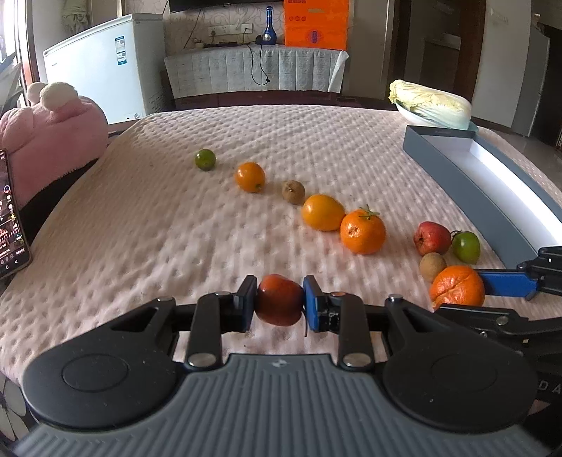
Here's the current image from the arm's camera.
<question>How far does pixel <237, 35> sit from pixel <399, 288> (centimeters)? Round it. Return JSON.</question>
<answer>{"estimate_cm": 215}</answer>
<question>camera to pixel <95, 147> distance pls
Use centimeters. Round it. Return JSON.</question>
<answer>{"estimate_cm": 31}</answer>
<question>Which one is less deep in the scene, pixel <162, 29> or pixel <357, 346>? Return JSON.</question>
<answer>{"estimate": "pixel <357, 346>"}</answer>
